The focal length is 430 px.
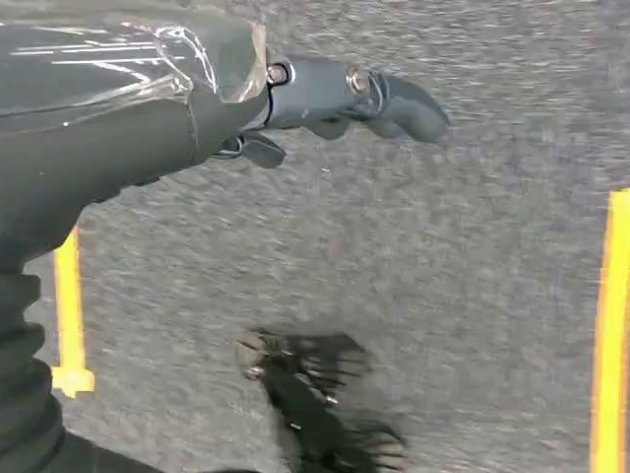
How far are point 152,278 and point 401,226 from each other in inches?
10.30

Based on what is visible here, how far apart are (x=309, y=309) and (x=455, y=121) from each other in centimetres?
22.5

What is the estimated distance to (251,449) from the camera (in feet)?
1.403

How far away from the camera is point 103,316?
0.465 m

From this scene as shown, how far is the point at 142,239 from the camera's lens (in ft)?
1.491

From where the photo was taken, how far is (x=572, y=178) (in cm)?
36.1

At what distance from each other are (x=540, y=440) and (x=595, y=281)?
0.503 ft

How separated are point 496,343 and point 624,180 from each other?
0.183 meters

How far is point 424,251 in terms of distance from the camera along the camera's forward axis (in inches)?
15.37

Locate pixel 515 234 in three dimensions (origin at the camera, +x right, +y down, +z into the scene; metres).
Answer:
(0.182, -0.002, 0.372)

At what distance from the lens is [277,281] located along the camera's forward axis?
1.387ft

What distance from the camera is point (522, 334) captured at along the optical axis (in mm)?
370

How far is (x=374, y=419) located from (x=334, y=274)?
144mm

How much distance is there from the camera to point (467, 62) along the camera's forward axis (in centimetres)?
38.2

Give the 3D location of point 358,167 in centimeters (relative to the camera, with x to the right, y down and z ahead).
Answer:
(4.2, -6.6, 40.4)

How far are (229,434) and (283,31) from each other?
15.98 inches

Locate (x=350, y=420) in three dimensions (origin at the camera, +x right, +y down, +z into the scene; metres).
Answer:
(0.035, 0.178, 0.405)

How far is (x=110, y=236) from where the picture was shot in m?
0.463
